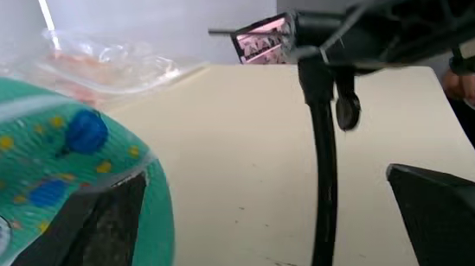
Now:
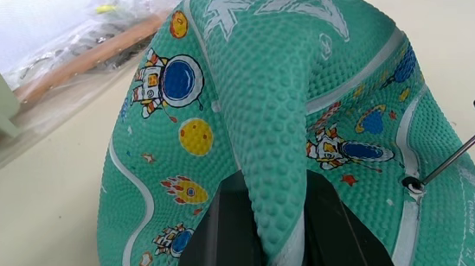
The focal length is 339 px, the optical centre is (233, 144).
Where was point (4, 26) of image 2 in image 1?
out of view
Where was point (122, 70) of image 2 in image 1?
out of view
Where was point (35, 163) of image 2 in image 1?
out of view
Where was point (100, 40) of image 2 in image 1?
out of view
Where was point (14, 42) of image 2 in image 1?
out of view
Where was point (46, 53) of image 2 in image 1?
out of view
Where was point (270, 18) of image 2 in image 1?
out of view
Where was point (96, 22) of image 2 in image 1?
out of view
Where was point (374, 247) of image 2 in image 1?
on the gripper
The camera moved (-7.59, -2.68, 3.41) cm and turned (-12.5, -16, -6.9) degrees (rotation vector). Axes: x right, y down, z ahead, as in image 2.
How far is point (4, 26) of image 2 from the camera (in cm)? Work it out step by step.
In image 1: out of view, so can't triangulate
Estimated depth ≈ 52.8 cm
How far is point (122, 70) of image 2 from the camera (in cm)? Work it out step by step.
In image 1: out of view, so can't triangulate
Estimated depth ≈ 42.6 cm
